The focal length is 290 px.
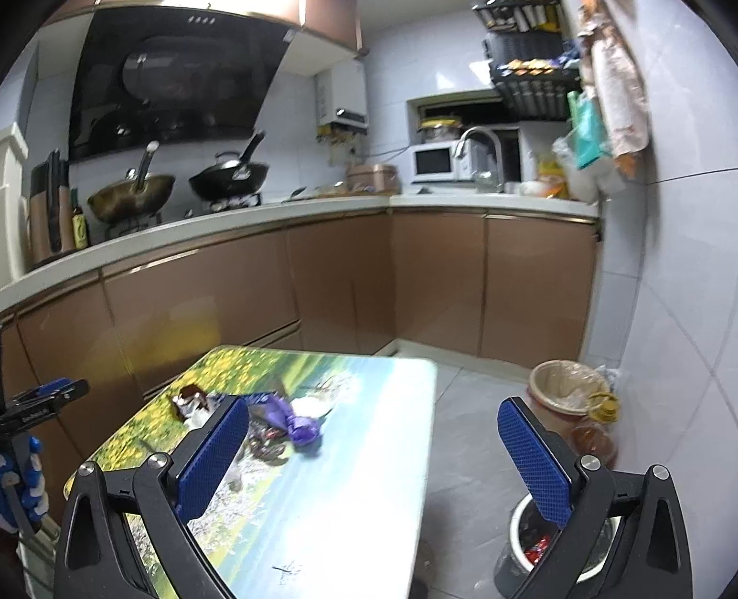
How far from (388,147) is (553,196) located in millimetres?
1152

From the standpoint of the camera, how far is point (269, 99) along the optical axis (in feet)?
4.181

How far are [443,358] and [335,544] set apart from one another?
1.216m

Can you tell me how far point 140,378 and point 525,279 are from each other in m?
1.307

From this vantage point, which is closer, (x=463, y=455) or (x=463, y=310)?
(x=463, y=455)

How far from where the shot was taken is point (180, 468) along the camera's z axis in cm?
5.9

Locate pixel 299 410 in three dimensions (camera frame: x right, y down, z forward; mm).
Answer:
(-121, 190, 475)

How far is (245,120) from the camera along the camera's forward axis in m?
1.094

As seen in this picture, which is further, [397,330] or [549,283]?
[397,330]

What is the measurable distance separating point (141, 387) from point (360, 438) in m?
0.573

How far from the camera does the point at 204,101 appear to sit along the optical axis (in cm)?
86.5

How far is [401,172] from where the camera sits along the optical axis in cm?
178.2

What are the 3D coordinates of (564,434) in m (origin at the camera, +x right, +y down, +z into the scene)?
(0.552, 0.372, 0.630)

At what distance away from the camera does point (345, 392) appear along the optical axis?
522mm

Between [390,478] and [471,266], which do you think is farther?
[471,266]

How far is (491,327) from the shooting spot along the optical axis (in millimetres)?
1189

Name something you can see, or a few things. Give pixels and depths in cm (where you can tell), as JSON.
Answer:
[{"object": "low table", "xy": [348, 489], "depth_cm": 31.7}, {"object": "trash bin", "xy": [513, 542], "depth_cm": 33.0}, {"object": "pale worktop", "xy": [291, 213], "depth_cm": 86.5}, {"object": "microwave", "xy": [432, 162], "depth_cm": 163.2}, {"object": "black range hood", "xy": [176, 85]}]

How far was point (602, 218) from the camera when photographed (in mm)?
705
